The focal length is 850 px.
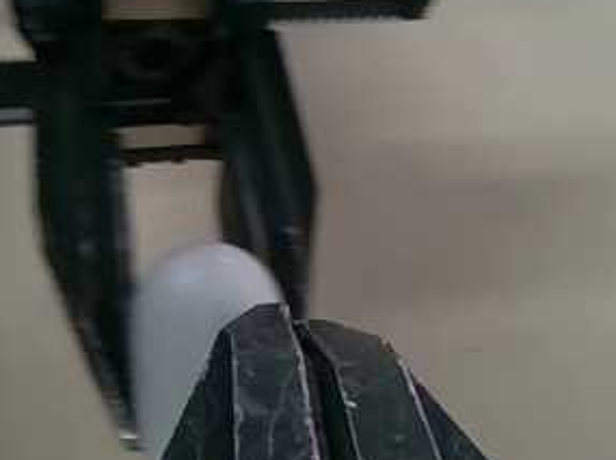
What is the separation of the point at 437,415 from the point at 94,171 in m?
0.079

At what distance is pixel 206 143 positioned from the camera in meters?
0.166

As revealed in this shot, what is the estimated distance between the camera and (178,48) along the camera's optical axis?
153 mm

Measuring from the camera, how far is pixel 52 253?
0.131 metres

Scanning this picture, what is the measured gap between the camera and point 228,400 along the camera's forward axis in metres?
0.072

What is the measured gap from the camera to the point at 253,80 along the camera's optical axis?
0.148 metres

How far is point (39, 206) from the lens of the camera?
0.445ft

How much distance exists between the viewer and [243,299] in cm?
10.9

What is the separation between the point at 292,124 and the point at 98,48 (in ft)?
0.118

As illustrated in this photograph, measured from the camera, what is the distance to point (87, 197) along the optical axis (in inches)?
5.15

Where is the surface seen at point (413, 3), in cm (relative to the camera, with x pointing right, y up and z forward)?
(1.9, 4.2, 16.0)

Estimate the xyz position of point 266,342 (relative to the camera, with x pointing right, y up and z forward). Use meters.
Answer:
(-0.004, -0.011, 0.080)

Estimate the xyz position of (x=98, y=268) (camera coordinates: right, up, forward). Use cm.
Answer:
(-3.2, -0.6, 12.6)

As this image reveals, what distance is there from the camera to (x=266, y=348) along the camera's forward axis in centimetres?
7.9
